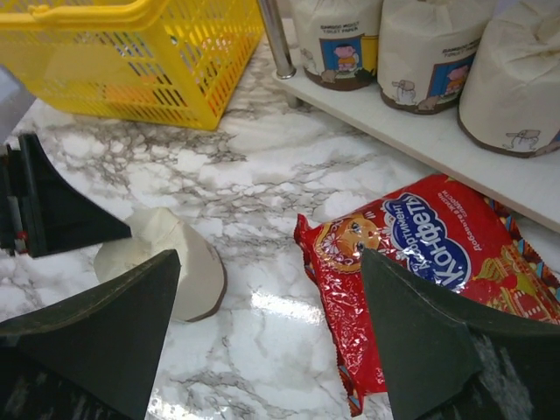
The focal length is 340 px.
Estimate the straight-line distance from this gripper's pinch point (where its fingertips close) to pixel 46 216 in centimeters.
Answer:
23.5

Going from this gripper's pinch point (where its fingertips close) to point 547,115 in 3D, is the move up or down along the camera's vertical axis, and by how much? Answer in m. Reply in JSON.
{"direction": "up", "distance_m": 0.106}

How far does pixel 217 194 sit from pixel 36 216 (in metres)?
0.27

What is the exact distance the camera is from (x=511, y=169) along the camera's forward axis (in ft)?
1.18

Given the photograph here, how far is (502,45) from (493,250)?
0.631 feet

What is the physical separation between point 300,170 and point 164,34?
0.24m

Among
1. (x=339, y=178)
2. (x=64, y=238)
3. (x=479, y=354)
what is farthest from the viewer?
(x=339, y=178)

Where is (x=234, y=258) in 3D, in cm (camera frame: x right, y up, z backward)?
(-6.5, -6.3, -46.3)

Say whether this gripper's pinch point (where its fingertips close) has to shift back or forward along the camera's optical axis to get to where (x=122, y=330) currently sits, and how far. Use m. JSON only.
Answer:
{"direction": "back", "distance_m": 0.053}

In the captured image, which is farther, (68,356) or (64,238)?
(64,238)

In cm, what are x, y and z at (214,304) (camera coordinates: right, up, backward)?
(-8.3, -11.4, -42.4)

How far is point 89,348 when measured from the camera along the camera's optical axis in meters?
0.08

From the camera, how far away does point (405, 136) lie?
0.41 m

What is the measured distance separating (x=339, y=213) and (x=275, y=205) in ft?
0.30

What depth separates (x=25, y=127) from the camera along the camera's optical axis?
0.70 metres

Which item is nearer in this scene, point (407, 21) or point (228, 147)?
point (407, 21)

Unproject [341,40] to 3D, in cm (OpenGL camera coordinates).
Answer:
(6.8, 19.6, -39.2)

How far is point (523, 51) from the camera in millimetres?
285

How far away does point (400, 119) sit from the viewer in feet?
1.38

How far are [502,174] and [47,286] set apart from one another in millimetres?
628

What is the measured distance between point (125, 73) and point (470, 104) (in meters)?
0.43

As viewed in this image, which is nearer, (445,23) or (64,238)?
(64,238)

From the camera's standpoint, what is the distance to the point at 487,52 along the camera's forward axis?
308 mm

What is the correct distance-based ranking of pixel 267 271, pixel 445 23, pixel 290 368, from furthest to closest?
pixel 267 271 → pixel 290 368 → pixel 445 23

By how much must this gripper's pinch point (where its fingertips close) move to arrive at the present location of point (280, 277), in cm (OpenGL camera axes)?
(0.4, -6.4, -28.7)

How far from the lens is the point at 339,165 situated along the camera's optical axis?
0.49 metres

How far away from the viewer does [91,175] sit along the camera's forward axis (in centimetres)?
59.7
